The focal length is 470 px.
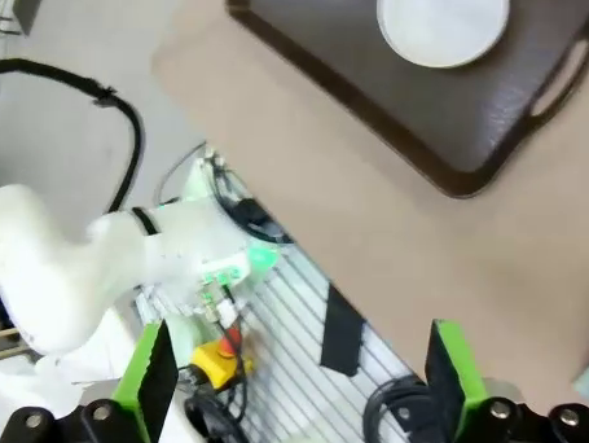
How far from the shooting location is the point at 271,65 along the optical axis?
537mm

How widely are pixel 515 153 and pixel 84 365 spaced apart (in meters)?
0.97

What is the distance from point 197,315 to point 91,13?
2.40 metres

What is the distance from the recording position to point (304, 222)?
0.53m

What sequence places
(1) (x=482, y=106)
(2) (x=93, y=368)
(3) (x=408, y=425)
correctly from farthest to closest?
1. (2) (x=93, y=368)
2. (3) (x=408, y=425)
3. (1) (x=482, y=106)

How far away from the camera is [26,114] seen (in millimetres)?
3044

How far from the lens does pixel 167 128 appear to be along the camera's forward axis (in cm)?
204.2

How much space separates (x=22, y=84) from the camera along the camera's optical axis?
308.0 centimetres

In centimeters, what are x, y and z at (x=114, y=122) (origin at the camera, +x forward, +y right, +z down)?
(231.4, -94.7, -51.5)

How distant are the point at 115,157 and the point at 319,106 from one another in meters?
2.05

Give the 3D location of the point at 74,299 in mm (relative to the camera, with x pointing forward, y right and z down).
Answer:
(498, -253, 92)

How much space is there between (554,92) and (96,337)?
1.01m

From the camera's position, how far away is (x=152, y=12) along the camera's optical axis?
2076 millimetres

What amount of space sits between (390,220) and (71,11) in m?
2.95

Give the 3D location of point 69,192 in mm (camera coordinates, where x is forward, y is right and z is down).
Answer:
(2682, -1393, -172)

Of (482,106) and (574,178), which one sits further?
(482,106)

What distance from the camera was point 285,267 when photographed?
0.73 meters

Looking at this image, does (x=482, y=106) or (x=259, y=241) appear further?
(x=259, y=241)

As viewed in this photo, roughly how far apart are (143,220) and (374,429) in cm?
45.4

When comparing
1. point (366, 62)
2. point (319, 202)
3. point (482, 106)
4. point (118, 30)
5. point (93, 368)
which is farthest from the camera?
point (118, 30)

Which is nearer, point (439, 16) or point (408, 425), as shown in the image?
point (439, 16)

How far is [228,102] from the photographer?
583 mm

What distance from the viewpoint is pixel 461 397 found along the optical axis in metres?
0.10
